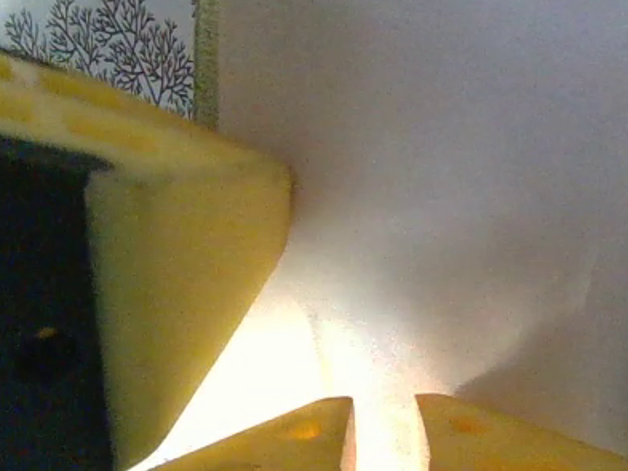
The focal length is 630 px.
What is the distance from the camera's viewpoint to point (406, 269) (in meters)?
0.102

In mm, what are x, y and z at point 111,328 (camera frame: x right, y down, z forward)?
(-19, 9, 63)

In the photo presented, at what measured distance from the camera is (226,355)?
0.418 ft

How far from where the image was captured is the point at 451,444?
74 mm

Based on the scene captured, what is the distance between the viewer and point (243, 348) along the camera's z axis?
124 millimetres

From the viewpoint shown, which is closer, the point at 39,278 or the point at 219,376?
the point at 39,278

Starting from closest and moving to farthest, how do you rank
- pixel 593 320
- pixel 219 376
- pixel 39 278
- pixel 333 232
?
1. pixel 39 278
2. pixel 593 320
3. pixel 333 232
4. pixel 219 376

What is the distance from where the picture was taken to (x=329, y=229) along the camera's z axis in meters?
0.109

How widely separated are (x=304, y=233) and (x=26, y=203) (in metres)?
0.062

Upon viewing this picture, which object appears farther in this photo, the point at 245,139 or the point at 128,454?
the point at 245,139

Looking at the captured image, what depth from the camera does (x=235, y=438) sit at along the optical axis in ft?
0.263

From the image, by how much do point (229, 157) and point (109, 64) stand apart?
66 mm

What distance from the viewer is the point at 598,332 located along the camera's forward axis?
86 millimetres

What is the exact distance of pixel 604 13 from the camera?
0.258 feet

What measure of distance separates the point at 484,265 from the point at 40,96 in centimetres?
6.4

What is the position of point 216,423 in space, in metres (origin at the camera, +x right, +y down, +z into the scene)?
(-0.019, 0.038, 0.132)

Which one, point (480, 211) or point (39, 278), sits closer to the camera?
point (39, 278)

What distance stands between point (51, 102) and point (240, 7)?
0.050m

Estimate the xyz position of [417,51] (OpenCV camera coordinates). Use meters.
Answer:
(0.016, -0.029, 0.095)

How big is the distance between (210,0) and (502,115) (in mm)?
60

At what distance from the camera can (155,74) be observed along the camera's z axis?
0.413ft

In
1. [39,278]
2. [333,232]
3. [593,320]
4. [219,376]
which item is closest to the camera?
[39,278]

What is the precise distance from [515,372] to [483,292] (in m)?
0.013
